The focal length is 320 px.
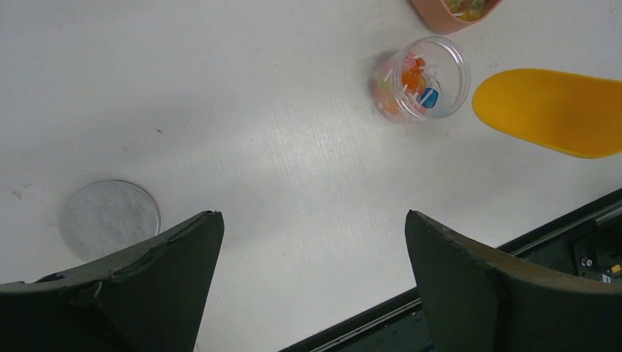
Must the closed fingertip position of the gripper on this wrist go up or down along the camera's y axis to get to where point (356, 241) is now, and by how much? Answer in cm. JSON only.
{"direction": "down", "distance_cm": 5.5}

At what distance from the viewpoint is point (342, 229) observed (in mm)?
372

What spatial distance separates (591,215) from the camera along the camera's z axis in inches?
18.55

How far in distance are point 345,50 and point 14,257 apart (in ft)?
1.26

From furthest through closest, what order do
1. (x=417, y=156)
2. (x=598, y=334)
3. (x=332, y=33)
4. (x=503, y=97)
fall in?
(x=417, y=156)
(x=332, y=33)
(x=503, y=97)
(x=598, y=334)

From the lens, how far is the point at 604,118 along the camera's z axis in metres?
0.23

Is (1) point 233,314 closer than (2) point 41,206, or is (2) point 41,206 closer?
(2) point 41,206

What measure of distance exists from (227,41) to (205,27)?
0.081 ft

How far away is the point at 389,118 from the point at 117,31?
28.9 centimetres

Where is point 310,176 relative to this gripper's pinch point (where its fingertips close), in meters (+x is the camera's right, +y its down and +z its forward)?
(-0.004, -0.022, 0.207)

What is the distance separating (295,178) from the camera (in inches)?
13.85

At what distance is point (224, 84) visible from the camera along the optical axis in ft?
1.06

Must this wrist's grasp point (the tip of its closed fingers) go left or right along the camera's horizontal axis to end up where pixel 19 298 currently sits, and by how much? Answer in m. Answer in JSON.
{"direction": "left", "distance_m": 0.044}

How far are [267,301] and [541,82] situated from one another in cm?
33.8

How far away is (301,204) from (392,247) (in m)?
0.13

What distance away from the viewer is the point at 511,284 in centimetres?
6.8

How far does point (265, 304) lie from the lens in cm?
35.7

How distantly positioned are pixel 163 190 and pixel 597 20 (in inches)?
23.85

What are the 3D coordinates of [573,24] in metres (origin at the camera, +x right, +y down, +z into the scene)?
(0.354, -0.212, 0.431)

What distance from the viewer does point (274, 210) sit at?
0.35 metres

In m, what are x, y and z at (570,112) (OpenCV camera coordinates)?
(0.199, -0.052, 0.246)

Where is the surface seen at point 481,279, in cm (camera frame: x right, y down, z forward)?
(4.2, 2.5, 8.0)

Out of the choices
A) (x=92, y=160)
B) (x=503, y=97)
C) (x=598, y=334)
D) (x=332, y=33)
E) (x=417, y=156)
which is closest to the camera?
(x=598, y=334)

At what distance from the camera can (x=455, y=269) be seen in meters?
0.10

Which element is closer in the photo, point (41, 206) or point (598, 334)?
point (598, 334)

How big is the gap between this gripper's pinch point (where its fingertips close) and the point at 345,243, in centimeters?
23.5
